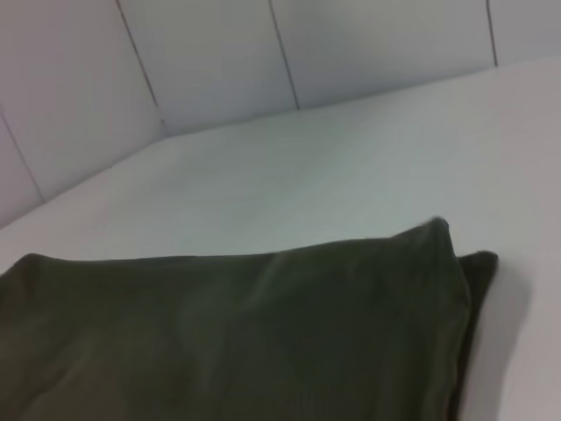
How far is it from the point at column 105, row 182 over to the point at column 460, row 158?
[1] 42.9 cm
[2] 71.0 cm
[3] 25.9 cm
[2] 71.0 cm

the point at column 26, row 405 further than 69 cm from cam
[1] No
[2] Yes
[1] No

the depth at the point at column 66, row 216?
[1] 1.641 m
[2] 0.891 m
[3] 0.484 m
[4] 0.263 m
[2] 0.891 m

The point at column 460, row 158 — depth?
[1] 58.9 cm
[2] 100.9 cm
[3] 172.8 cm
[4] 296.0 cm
[1] 58.9 cm

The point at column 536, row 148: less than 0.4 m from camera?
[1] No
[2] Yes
[1] No

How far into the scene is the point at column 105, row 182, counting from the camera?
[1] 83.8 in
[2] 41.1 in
[2] 41.1 in

